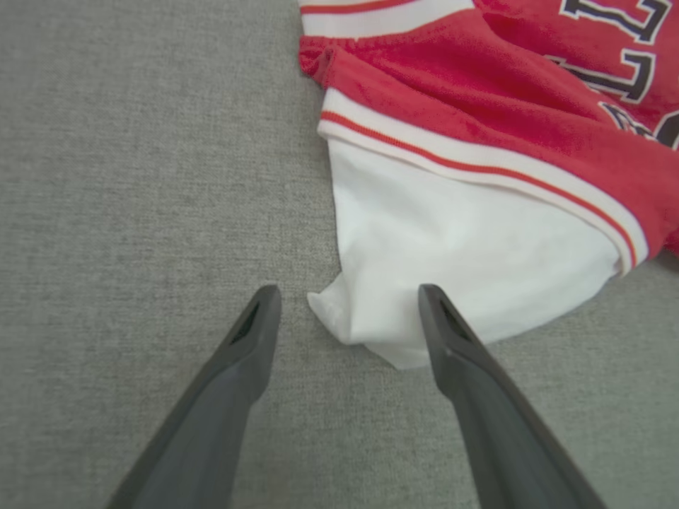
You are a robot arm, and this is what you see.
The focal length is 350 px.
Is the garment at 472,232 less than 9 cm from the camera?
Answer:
No
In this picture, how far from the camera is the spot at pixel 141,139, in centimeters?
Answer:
13 cm
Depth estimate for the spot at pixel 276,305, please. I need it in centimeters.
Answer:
10 cm
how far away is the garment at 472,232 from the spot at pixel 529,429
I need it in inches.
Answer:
3 in
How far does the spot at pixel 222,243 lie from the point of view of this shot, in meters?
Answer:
0.12 m
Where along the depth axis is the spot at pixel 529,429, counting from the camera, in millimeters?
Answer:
58 mm
